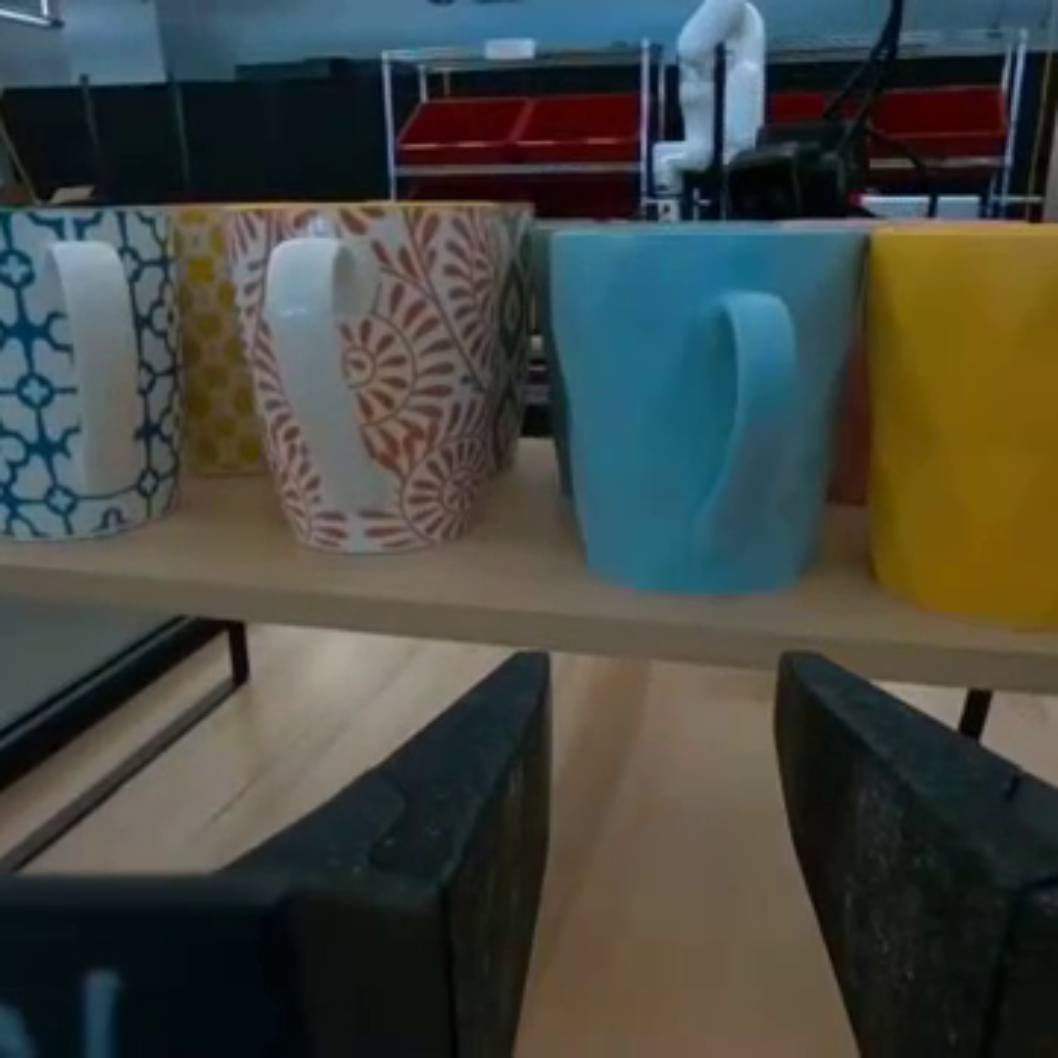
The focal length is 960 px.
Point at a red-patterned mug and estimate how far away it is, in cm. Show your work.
Pixel: (398, 368)
Edge pixels: (379, 207), (379, 551)
Apparent size = 551 − 207 = 344 px
Real size ≈ 10.3 cm
Distance = focal length × real size ÷ apparent size = 960 × 10.3 ÷ 344 = 28.7 cm
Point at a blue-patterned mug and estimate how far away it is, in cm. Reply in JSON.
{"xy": [24, 368], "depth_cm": 28.9}
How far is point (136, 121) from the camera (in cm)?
443.8
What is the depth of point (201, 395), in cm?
37.0
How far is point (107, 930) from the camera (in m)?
0.034
